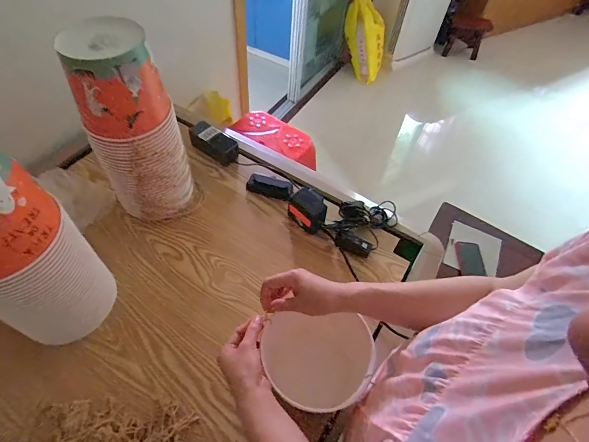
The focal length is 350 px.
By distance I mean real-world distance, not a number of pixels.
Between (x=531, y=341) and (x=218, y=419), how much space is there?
0.464m

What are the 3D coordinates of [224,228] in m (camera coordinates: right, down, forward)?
(-0.154, 0.017, 0.775)

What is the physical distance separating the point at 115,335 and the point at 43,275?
15.7 cm

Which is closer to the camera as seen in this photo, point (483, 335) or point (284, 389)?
point (483, 335)

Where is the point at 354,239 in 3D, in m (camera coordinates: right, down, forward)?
(0.124, 0.039, 0.737)

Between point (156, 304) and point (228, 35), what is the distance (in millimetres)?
1152

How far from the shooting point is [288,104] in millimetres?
2314

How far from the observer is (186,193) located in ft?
2.493

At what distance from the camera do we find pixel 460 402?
0.299m

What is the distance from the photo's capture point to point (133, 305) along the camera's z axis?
2.162 feet

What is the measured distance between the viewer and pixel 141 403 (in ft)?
1.807

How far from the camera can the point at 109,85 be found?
0.521 metres

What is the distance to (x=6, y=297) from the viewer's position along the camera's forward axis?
532mm

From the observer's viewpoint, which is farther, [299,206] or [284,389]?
[299,206]

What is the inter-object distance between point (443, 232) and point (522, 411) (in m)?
1.037

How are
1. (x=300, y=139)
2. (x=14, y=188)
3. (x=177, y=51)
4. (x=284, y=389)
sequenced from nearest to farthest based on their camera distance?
1. (x=14, y=188)
2. (x=284, y=389)
3. (x=300, y=139)
4. (x=177, y=51)

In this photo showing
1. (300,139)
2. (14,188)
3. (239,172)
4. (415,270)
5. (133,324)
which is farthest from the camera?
(300,139)

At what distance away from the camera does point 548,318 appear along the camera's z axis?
0.286m

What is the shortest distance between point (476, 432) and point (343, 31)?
7.671ft

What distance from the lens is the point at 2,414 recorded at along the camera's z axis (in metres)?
0.528

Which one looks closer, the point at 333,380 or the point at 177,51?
the point at 333,380

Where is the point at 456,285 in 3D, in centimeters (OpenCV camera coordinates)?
(21.2, 8.4, 46.9)

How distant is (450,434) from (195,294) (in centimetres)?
50.9
